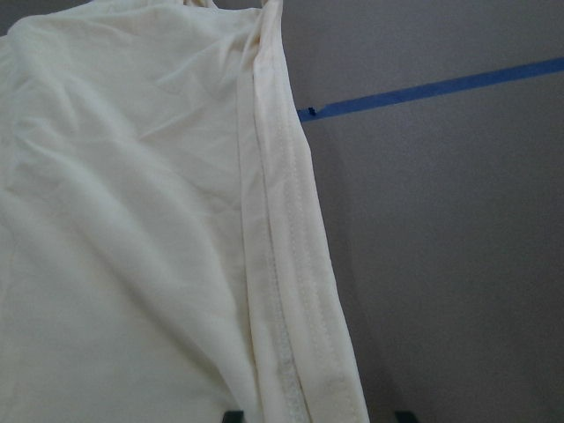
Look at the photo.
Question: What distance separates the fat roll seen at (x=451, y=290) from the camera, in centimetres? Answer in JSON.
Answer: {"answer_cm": null}

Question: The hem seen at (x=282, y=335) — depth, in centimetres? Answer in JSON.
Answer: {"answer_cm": 21.0}

